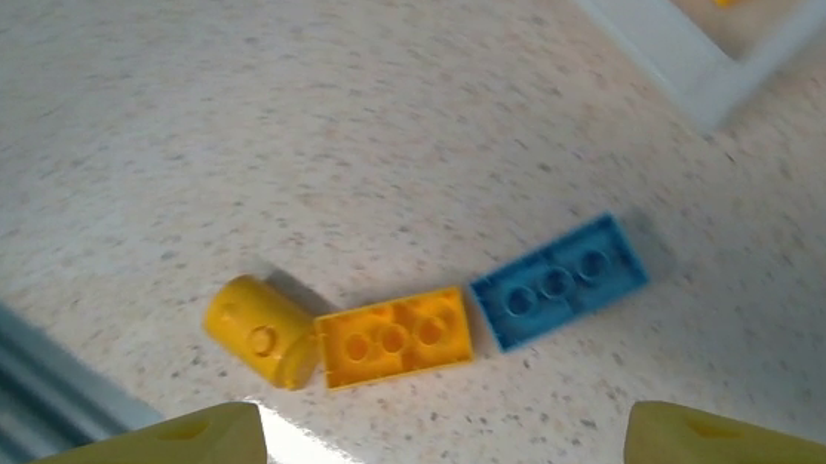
<question>In the camera view, is neither 'the gripper is right of the blue brick at (559, 279)' nor 'the blue brick at (559, 279) is left of the gripper' false?
A) yes B) no</question>
<answer>B</answer>
<question>Would pushing the orange brick at (396, 335) to the left, as seen from the camera, move it toward the blue brick at (559, 279)?
A) no B) yes</question>
<answer>A</answer>
<question>Laying a cloth over one half of the frame, right or left, which half leaves the part of the white bin at (641, 33) covered?
A) left B) right</question>
<answer>B</answer>
